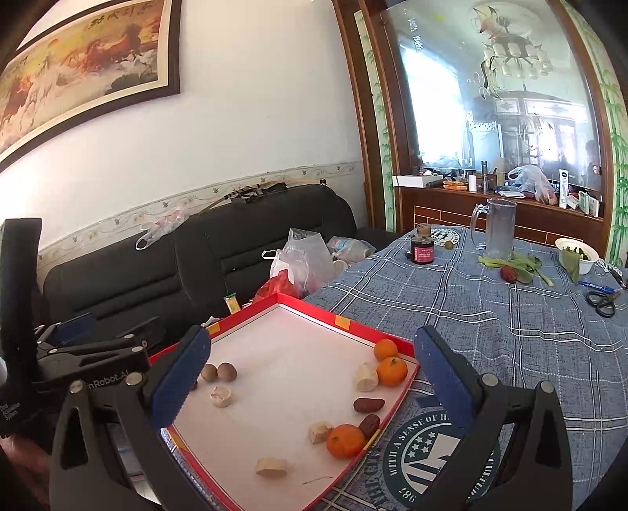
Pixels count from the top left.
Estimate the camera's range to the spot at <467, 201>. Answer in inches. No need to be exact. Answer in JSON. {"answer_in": 37}
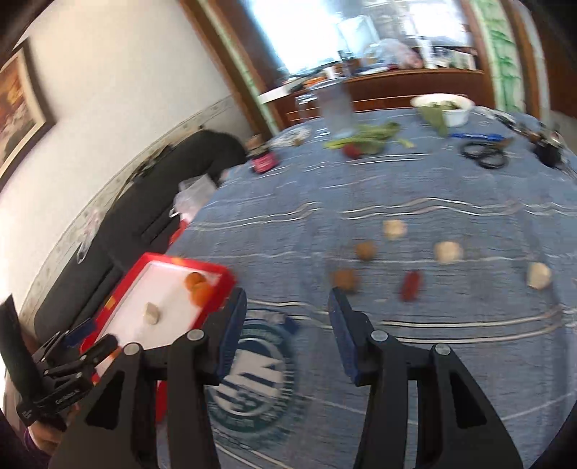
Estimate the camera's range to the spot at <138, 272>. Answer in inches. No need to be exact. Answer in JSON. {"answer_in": 15}
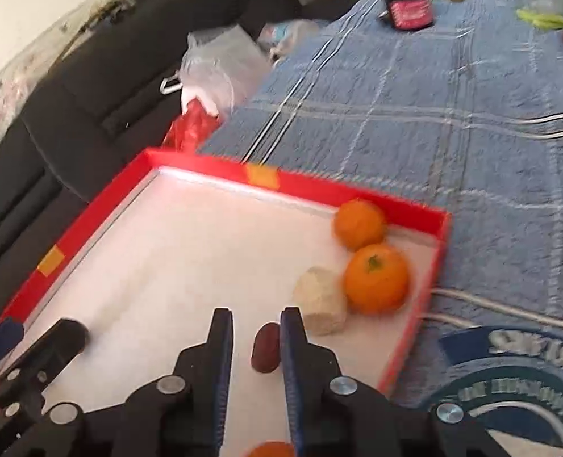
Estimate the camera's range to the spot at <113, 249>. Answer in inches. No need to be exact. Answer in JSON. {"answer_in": 10}
